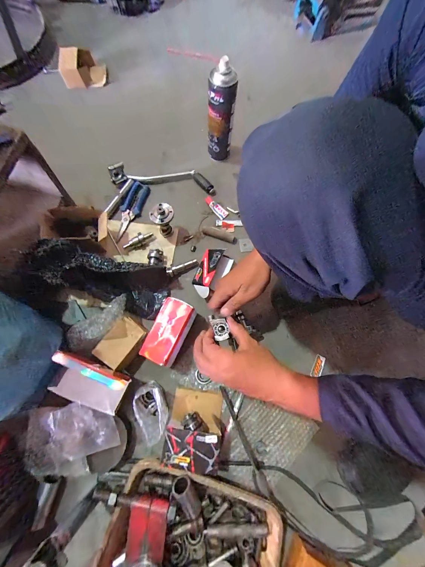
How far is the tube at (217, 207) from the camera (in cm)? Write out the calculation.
Edges: (205, 197), (226, 218)
Physical size across the view ≈ 7.7 cm
Size in pixels = √((226 - 205)² + (218 - 197)²) = 30 px
Focal length ≈ 220 px
Distance = focal length · physical size / size in pixels = 220 · 7.7 / 30 = 56.5 cm
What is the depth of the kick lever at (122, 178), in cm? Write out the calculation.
Edges: (109, 174), (212, 184)
Physical size across the view ≈ 27.9 cm
Size in pixels = √((212 - 109)² + (184 - 174)²) = 103 px
Distance = focal length · physical size / size in pixels = 220 · 27.9 / 103 = 59.6 cm
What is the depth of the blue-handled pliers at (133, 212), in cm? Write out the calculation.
Edges: (148, 185), (117, 238)
Physical size across the view ≈ 16.1 cm
Size in pixels = √((148 - 117)² + (238 - 185)²) = 61 px
Distance = focal length · physical size / size in pixels = 220 · 16.1 / 61 = 58.1 cm
